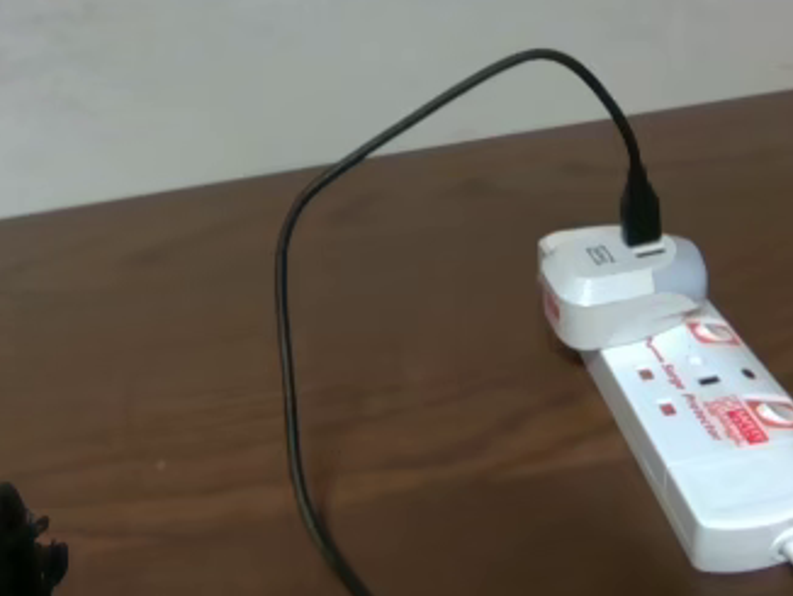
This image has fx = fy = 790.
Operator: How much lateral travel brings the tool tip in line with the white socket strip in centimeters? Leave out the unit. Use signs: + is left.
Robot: -11.6
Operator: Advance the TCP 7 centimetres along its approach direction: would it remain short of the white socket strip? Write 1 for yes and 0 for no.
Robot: 1
